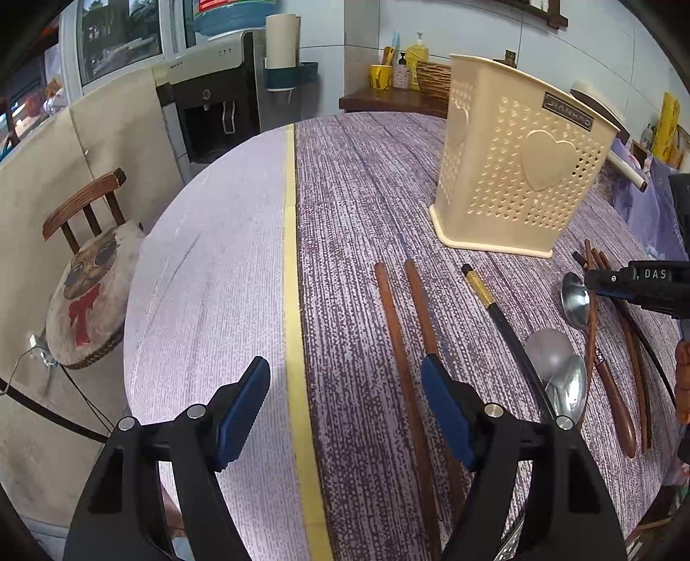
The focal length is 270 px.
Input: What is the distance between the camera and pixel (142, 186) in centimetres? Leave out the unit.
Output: 59.6
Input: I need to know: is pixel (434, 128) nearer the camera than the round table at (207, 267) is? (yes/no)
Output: no
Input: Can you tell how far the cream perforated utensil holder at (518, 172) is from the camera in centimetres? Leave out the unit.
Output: 14.8
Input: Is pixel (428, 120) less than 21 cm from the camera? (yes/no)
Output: no
